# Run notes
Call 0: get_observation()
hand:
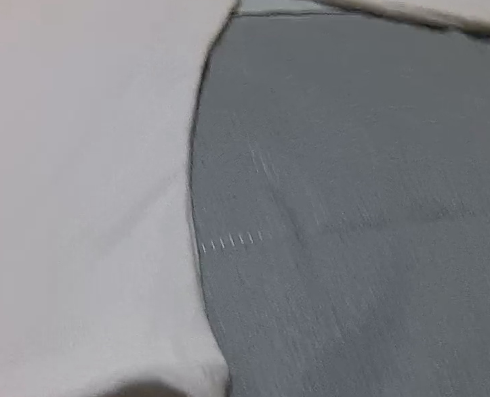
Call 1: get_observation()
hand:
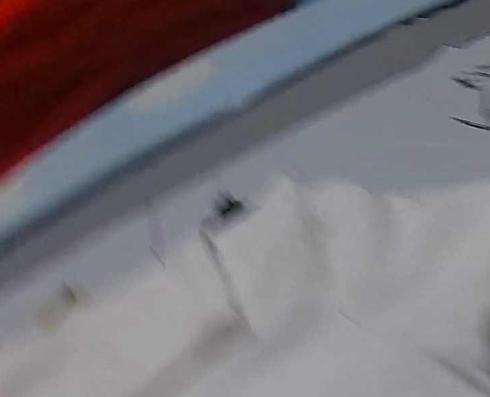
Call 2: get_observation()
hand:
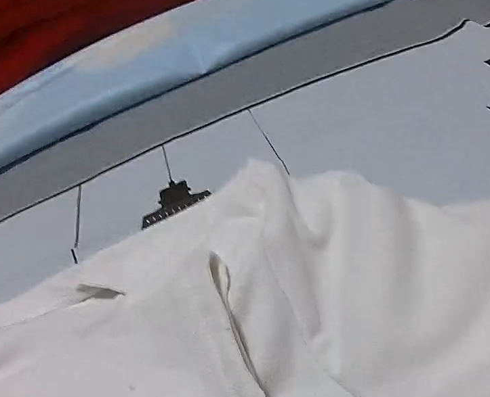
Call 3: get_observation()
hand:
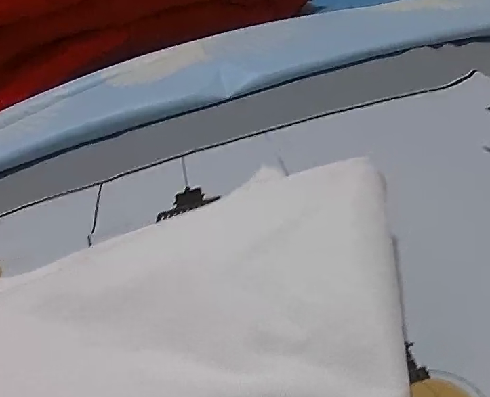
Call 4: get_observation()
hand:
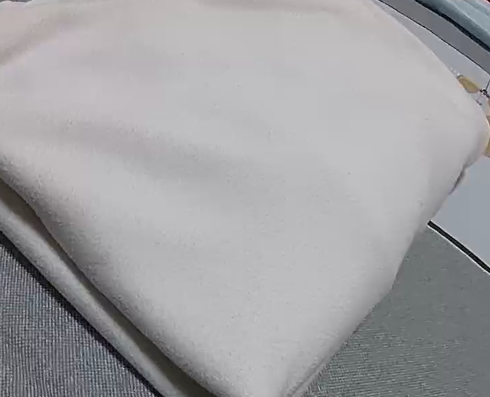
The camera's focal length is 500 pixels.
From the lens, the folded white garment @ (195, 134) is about 178 millimetres away.
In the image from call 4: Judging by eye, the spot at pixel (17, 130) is 181 millimetres from the camera.
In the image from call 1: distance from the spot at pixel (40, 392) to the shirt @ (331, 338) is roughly 237 millimetres
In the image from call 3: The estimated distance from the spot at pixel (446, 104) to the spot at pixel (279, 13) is 347 millimetres.
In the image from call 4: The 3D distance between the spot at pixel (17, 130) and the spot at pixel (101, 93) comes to 35 millimetres.
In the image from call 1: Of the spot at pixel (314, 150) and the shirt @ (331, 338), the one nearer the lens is the shirt @ (331, 338).
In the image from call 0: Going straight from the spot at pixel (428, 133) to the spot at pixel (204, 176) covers 127 millimetres.
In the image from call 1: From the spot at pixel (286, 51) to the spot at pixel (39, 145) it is 392 millimetres.
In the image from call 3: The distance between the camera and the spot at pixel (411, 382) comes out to 179 millimetres.
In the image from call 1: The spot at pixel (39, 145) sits 726 millimetres from the camera.
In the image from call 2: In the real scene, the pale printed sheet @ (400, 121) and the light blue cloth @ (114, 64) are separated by 308 millimetres, point to point.
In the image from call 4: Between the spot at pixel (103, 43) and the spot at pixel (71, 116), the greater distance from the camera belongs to the spot at pixel (103, 43).
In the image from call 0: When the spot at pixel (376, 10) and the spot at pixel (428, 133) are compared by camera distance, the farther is the spot at pixel (376, 10).
